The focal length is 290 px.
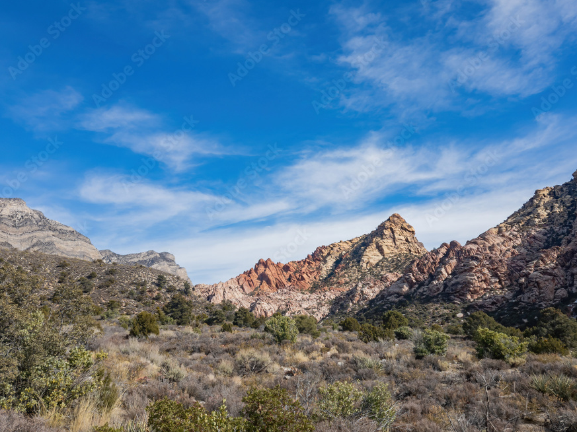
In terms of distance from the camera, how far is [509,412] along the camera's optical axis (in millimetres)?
6955

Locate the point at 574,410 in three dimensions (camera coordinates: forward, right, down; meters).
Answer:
(6.64, 6.73, 4.58)

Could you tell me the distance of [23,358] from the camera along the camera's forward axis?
22.4 ft

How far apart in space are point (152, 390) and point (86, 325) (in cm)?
288

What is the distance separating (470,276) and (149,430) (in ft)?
211

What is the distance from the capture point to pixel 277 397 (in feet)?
15.2

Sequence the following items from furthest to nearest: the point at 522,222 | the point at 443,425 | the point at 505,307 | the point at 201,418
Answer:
the point at 522,222
the point at 505,307
the point at 443,425
the point at 201,418

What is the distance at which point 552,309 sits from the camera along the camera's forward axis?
95.7 feet

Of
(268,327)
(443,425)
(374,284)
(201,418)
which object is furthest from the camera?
(374,284)

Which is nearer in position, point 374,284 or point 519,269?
point 519,269

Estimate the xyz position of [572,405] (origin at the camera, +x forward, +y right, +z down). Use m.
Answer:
(6.79, 6.86, 4.56)

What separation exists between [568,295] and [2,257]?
81622mm

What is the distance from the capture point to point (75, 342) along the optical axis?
8.78 meters

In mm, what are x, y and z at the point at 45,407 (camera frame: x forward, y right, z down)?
(6433, -4931, 3928)

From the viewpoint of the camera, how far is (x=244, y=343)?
16883 millimetres

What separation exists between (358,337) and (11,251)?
55.1 m

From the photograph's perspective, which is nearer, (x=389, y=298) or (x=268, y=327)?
(x=268, y=327)

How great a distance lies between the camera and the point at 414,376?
10636 mm

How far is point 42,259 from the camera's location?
1903 inches

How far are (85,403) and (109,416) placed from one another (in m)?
0.61

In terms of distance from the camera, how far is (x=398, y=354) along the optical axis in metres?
15.0

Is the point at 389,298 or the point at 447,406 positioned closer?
the point at 447,406

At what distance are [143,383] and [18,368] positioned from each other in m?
3.60
